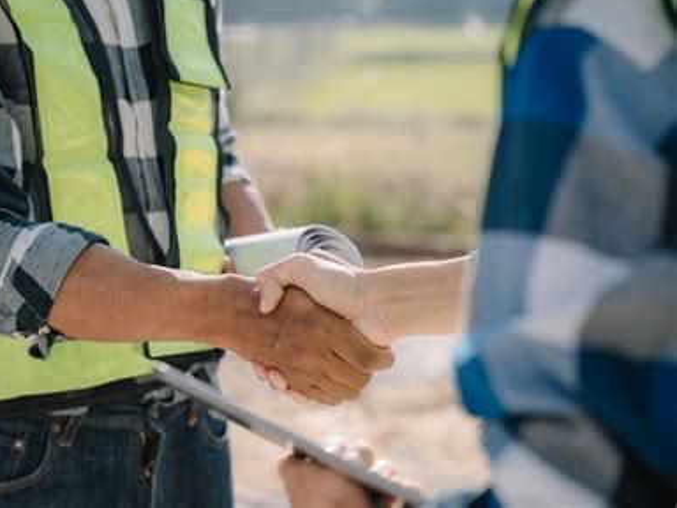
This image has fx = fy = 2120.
the rolled blueprint @ [290, 246] distance to camera (m) ... 2.2
